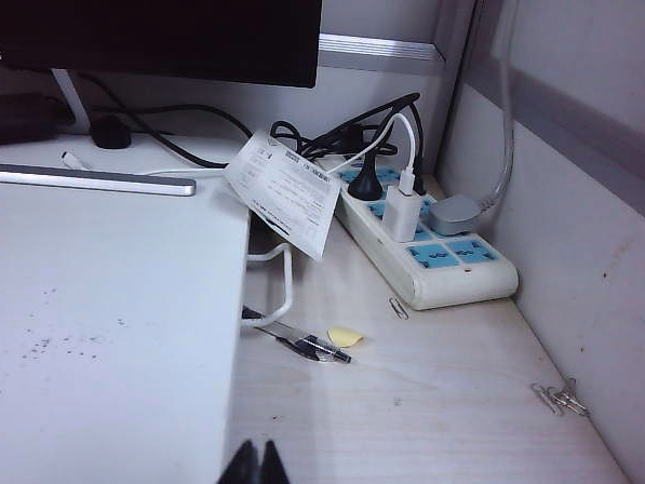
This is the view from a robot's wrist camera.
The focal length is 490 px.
Query: Does a rightward nudge carry the power strip at 429,243 away from the centre or toward the centre of the image?
Result: away from the centre
Query: With a barrier placed midway between the pen at 316,347 and the power strip at 429,243, which side of it in the image, left or right, would the arm reach to grab the power strip at 429,243?
Result: right
